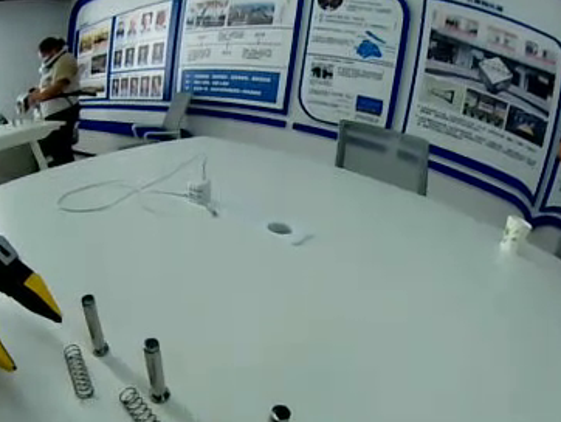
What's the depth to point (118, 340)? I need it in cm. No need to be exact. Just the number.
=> 25
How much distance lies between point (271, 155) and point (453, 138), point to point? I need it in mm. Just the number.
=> 1379
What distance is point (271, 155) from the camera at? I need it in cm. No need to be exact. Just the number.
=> 108
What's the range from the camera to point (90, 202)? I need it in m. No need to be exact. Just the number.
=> 0.55
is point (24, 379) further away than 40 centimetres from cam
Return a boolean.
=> False
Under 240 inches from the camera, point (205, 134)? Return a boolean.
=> True
